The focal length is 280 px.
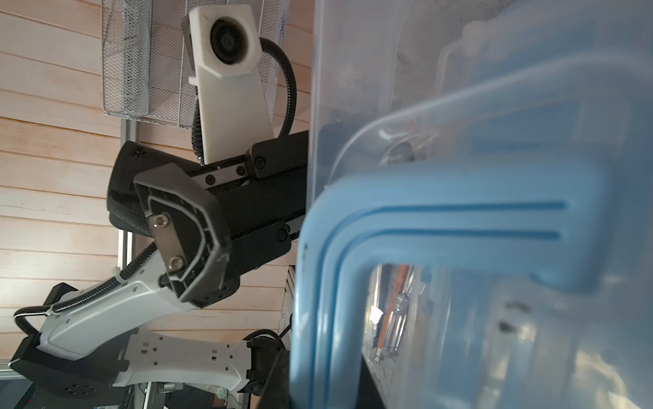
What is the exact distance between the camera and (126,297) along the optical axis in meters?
0.270

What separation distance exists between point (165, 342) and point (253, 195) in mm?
373

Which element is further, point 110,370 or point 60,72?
point 60,72

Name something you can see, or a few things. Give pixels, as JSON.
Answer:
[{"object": "blue handle", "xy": [448, 205]}]

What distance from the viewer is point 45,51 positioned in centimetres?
52.5

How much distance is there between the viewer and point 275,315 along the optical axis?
86.5 centimetres

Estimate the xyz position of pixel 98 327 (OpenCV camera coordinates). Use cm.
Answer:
(-25.4, 12.8, 29.0)

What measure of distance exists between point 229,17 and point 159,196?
102 mm

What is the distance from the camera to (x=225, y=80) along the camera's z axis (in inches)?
6.47

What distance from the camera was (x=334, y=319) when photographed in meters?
0.068

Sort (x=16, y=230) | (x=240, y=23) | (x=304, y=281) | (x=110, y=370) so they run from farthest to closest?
1. (x=16, y=230)
2. (x=110, y=370)
3. (x=240, y=23)
4. (x=304, y=281)

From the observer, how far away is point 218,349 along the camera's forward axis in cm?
45.1

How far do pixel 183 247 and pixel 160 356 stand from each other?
0.370 meters

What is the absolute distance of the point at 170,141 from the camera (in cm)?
63.6

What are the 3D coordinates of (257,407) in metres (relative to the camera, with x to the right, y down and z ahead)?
(-0.017, 0.048, 0.068)

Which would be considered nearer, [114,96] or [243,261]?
[243,261]

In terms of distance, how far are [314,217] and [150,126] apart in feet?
2.305

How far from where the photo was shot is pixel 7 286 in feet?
1.961
